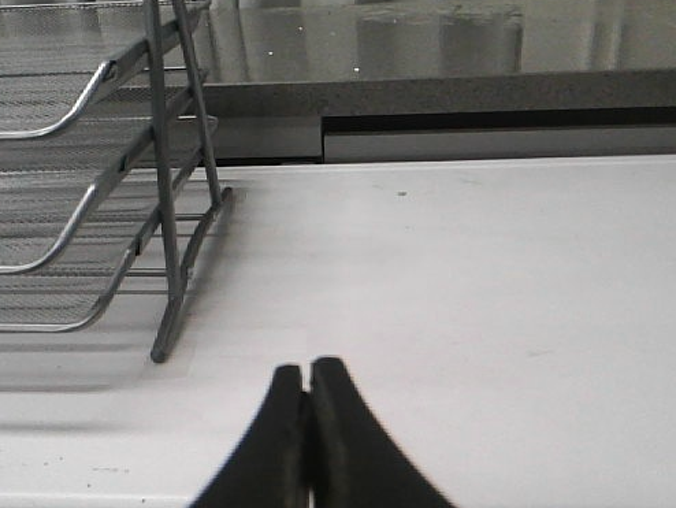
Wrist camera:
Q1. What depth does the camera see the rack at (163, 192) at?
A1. It's 459 mm away.

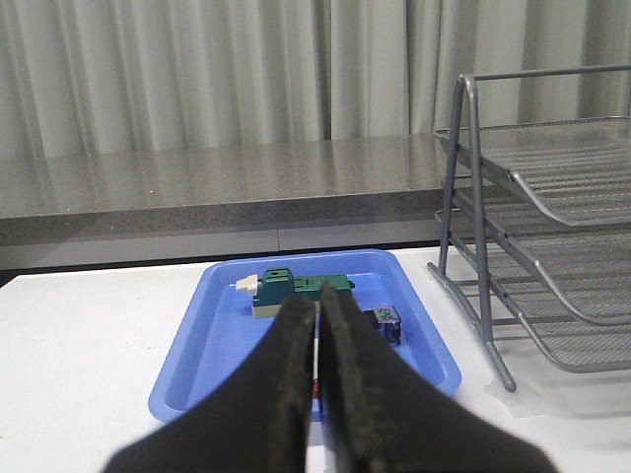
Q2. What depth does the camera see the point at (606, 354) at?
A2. It's 455 mm away.

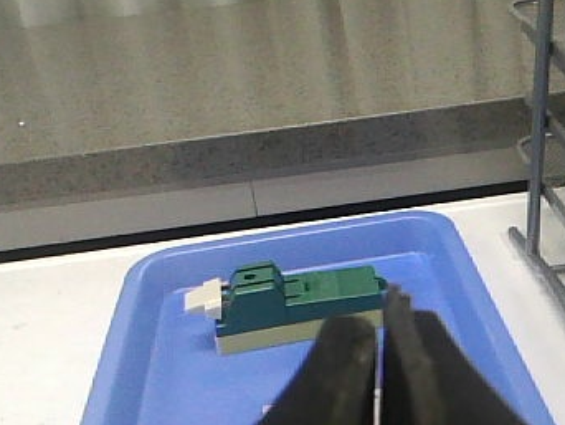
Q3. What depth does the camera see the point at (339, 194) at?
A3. It's 760 mm away.

